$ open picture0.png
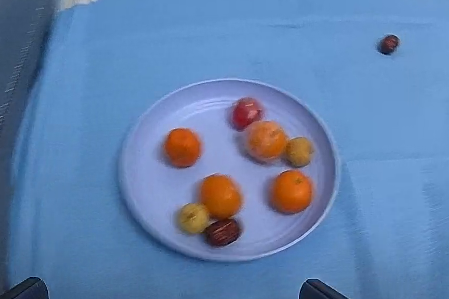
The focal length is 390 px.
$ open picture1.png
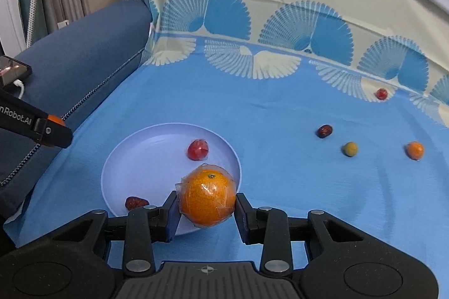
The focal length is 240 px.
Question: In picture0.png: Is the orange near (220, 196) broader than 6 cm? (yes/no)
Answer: No.

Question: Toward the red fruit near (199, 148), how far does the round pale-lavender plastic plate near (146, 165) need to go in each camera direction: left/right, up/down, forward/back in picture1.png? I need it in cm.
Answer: Right 8.0 cm, then up 2.6 cm, then back 0.0 cm.

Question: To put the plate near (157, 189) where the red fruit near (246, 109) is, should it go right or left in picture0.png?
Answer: Right.

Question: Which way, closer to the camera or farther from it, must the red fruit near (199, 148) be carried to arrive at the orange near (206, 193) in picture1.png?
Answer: Closer.

